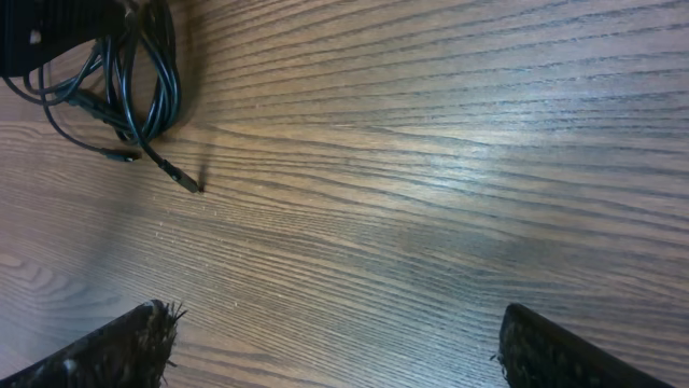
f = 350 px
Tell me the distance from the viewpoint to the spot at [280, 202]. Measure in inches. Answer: about 9 in
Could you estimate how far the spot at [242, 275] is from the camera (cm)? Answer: about 26 cm
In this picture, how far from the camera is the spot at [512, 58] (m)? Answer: about 0.17 m
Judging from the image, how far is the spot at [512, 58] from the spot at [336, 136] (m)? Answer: about 0.10 m
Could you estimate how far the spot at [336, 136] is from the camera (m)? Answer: about 0.22 m
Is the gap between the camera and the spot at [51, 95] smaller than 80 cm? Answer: yep
